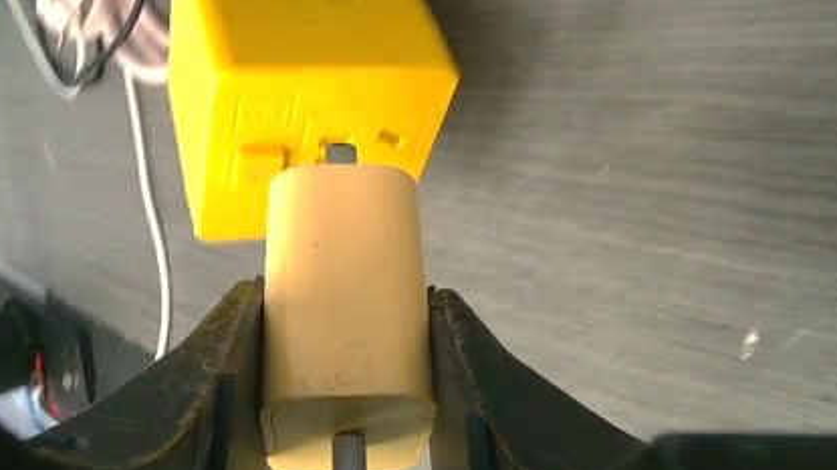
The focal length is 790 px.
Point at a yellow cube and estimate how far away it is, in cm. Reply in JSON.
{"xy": [307, 57], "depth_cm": 17.0}
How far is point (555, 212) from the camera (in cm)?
21.7
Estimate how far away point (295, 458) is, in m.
0.080
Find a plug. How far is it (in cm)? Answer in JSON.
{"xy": [349, 309], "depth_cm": 12.3}
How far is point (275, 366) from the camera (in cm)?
10.0
